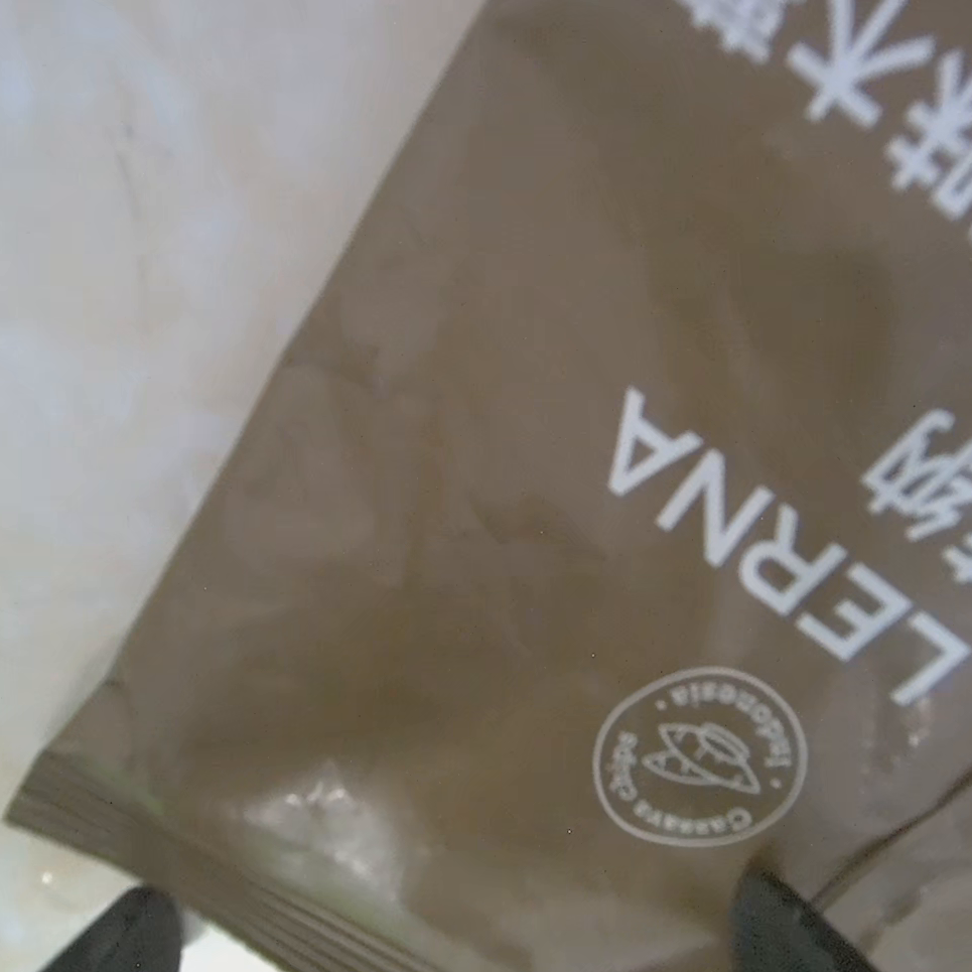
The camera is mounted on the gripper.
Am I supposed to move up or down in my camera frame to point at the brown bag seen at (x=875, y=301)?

Up.

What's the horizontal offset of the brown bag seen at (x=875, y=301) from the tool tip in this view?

Right: 4.4 cm.

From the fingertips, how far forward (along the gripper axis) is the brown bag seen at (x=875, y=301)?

~1.1 cm.

